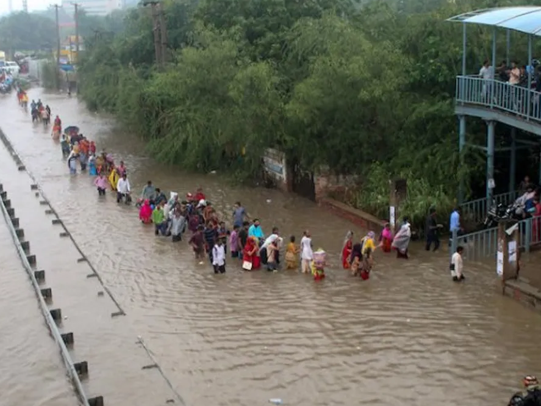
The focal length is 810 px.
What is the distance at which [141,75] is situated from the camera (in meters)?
44.6

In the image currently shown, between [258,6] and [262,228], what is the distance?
48.4 ft

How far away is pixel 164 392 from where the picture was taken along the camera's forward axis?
12074 millimetres

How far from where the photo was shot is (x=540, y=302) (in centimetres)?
1463

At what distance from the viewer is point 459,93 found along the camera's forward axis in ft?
68.6

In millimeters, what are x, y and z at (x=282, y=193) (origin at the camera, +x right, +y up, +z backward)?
(396, 297, -26424)

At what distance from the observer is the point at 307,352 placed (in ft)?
43.7

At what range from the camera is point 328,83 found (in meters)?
23.2

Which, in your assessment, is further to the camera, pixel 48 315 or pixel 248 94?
pixel 248 94

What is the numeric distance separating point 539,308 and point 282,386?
212 inches

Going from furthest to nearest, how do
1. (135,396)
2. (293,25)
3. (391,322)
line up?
(293,25) > (391,322) > (135,396)

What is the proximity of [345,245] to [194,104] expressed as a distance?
45.1 ft

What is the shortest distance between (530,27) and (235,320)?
31.2 ft

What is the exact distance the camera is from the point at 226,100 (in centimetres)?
2938

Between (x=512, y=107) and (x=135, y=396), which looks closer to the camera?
(x=135, y=396)

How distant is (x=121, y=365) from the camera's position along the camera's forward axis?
519 inches

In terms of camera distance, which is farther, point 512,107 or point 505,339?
point 512,107

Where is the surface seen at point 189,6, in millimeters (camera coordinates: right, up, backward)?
(-4667, 11296, -46799)

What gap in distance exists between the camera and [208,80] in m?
29.3

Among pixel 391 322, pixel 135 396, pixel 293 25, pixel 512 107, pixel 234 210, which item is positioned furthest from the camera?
pixel 293 25

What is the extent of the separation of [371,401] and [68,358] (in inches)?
194

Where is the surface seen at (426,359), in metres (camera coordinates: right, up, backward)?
(2.47, -2.48, -12.92)

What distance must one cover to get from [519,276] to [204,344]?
6.70m
